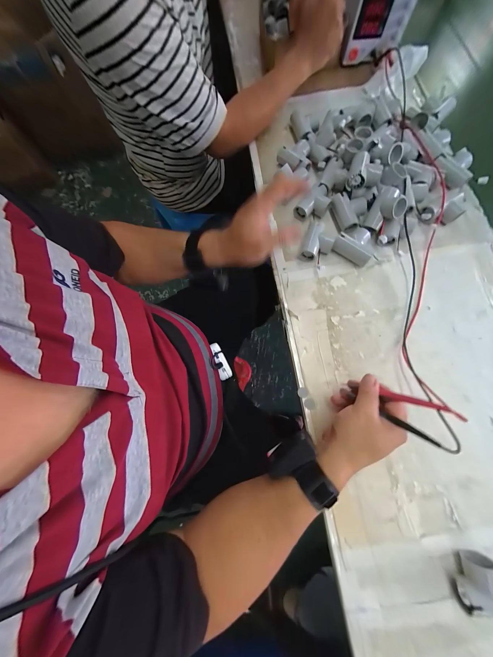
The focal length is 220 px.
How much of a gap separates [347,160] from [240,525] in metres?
0.661

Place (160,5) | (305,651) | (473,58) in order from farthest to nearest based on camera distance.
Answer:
1. (473,58)
2. (305,651)
3. (160,5)

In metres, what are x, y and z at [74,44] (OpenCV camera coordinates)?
(-0.286, -0.471, 0.359)

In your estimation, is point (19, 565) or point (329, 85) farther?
point (329, 85)

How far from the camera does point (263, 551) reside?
0.810 ft

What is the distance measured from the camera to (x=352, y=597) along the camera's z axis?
11.62 inches

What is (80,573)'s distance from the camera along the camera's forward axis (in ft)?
0.521

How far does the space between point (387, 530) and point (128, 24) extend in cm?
80.3

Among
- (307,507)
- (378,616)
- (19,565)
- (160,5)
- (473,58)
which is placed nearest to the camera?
(19,565)

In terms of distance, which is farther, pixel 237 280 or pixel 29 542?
pixel 237 280

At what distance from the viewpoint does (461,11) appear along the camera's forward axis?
79.5 cm

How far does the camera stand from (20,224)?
20.2 centimetres

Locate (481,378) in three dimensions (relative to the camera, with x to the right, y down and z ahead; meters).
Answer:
(0.388, 0.083, 0.358)

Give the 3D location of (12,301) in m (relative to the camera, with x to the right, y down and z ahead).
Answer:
(-0.176, -0.021, 0.163)

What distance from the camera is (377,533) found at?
0.313 metres

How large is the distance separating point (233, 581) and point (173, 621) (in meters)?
0.069

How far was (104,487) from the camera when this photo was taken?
0.566 ft

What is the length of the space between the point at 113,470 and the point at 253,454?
25.3 cm

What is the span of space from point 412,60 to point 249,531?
0.977m

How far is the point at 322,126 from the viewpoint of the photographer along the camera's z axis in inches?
19.89

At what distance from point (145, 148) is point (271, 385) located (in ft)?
3.329

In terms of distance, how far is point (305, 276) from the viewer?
429mm

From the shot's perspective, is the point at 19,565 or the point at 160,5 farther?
the point at 160,5
